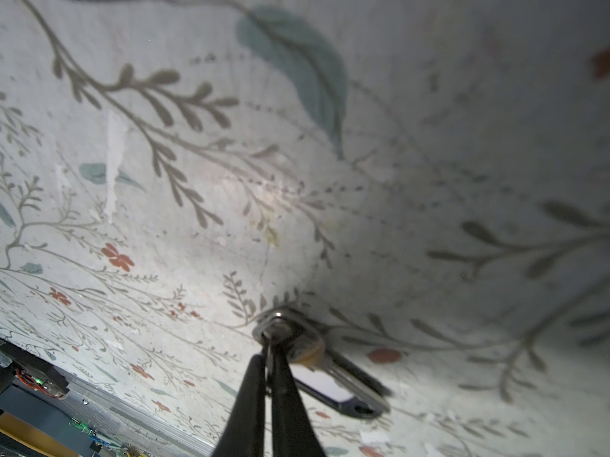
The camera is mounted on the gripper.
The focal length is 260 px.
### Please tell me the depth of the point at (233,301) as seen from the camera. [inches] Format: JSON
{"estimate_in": 3.5}

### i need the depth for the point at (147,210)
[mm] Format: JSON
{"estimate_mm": 73}

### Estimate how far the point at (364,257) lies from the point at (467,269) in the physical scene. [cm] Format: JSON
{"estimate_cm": 2.0}

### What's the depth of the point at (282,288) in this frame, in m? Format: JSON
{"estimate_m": 0.078}

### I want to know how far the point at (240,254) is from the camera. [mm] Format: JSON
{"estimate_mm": 74}

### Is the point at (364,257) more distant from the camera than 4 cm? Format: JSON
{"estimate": true}

